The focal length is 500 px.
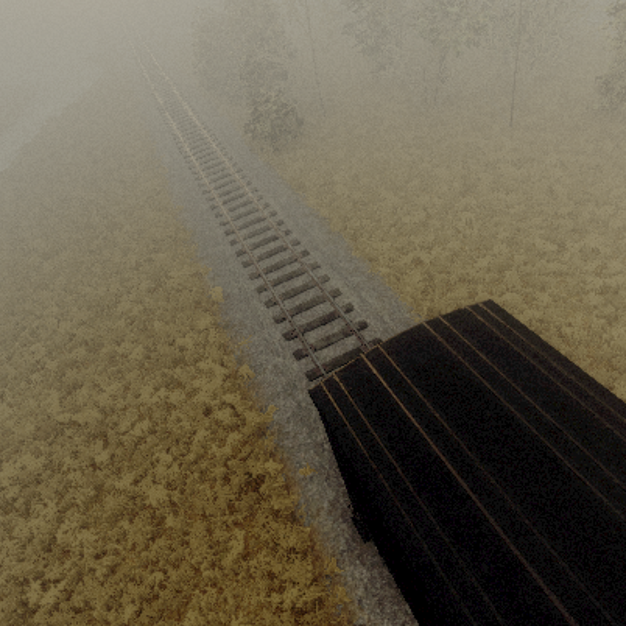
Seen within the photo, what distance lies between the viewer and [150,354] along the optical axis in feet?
57.9

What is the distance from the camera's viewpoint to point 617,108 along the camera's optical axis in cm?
2212

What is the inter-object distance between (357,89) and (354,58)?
8.28 meters

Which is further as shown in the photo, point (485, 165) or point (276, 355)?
point (485, 165)

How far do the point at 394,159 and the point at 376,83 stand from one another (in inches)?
428

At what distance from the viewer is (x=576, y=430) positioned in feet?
20.5

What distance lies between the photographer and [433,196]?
2169 centimetres

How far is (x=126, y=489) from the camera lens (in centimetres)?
1368

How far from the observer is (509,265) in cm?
1699

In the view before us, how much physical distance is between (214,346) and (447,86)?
19.3 meters

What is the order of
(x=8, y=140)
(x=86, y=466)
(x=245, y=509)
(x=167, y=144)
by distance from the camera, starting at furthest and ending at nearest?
1. (x=8, y=140)
2. (x=167, y=144)
3. (x=86, y=466)
4. (x=245, y=509)

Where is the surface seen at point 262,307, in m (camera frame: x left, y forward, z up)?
(1.80, 17.58, 0.21)

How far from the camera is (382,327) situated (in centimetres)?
1552

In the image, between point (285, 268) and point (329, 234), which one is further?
point (329, 234)

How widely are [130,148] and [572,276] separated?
96.7 ft

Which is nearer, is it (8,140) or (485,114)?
(485,114)

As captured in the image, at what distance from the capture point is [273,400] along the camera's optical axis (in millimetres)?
14493

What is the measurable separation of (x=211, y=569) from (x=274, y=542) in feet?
5.13

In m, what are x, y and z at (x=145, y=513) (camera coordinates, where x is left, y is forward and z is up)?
(4.33, 12.79, -5.15)

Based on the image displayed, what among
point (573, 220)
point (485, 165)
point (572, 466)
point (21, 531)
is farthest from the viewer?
point (485, 165)

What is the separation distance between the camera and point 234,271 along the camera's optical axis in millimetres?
19820
